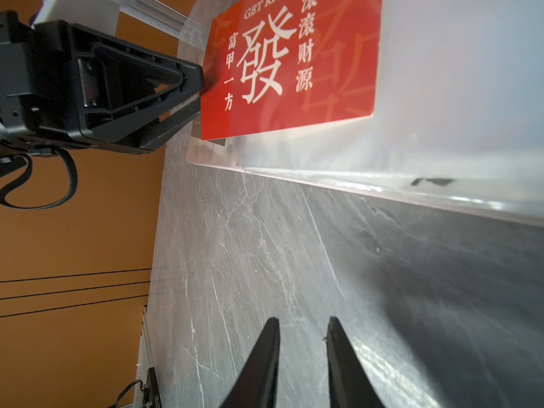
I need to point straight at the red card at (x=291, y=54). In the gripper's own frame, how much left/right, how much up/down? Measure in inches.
left 0.3 in, up 3.9 in
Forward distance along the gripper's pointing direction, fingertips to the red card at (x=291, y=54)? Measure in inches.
3.3 in
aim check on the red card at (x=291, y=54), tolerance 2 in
nope
